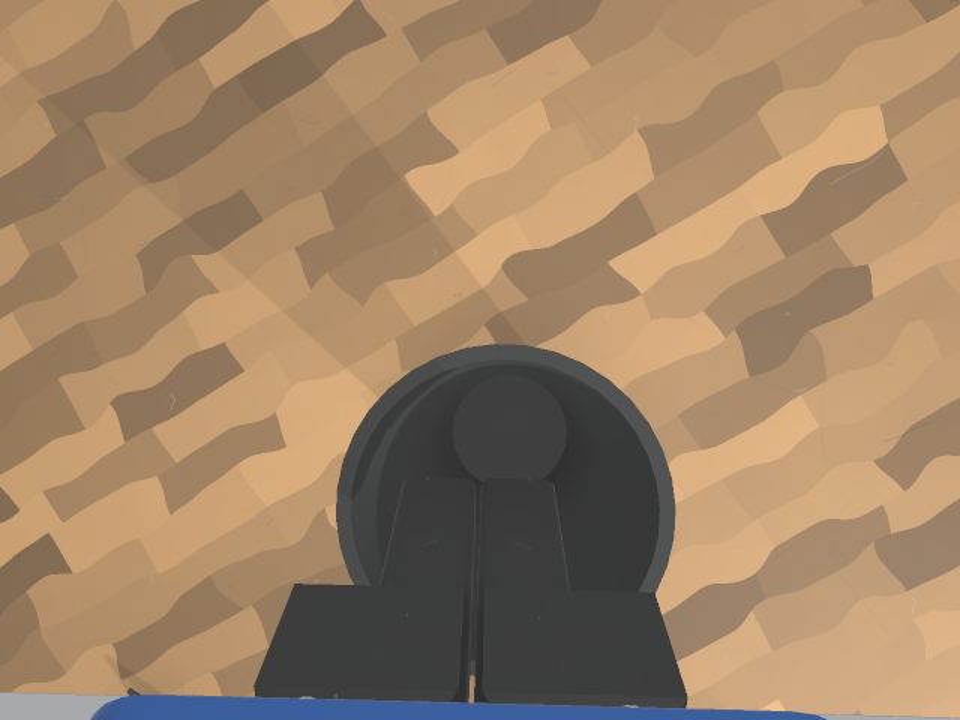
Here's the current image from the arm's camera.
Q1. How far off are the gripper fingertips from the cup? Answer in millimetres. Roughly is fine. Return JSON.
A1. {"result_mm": 104}

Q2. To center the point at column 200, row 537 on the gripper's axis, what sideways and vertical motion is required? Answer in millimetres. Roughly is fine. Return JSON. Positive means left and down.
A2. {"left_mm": 104, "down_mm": 78}

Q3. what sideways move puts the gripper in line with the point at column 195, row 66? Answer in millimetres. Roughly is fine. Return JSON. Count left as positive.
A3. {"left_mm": 104}

